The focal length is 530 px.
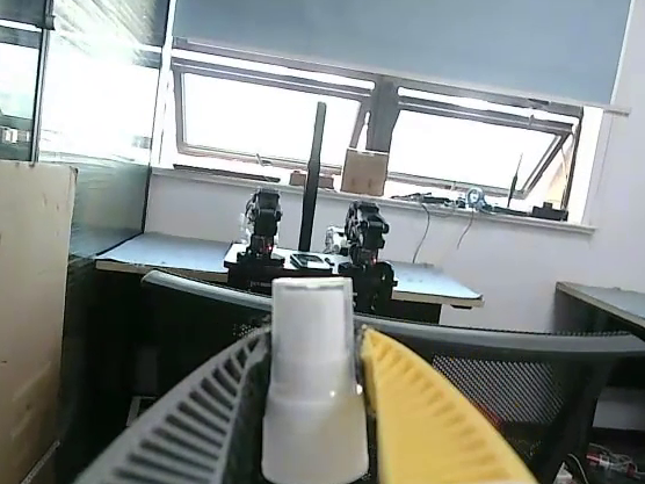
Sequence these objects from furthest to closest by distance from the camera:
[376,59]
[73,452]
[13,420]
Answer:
1. [376,59]
2. [73,452]
3. [13,420]

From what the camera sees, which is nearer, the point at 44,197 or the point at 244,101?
the point at 44,197

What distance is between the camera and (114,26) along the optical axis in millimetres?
1472

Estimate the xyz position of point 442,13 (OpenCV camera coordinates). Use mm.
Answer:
(472, -898, 2057)

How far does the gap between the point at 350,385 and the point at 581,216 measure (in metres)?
2.364

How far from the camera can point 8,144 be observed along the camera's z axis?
99.5 cm

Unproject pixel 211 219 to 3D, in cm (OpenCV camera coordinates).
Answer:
(-44.3, -8.8, 210.2)

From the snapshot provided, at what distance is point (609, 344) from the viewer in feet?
1.518

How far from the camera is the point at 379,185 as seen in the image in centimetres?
214.1

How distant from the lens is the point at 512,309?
88.61 inches

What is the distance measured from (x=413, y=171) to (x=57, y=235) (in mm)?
1514

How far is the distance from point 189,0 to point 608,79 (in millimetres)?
1698

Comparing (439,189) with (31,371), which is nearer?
(31,371)

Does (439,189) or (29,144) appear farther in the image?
(439,189)

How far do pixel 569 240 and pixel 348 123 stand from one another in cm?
104.6

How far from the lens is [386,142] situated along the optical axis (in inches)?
86.87

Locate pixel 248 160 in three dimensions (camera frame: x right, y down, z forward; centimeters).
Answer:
(-31.0, -34.2, 220.3)

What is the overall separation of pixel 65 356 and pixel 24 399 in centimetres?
24.0

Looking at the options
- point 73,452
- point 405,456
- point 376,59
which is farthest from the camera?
point 376,59

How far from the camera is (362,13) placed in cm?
204.2

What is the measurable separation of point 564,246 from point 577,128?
50.3 centimetres

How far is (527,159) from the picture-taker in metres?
2.275

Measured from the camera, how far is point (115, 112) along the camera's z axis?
1.571 meters
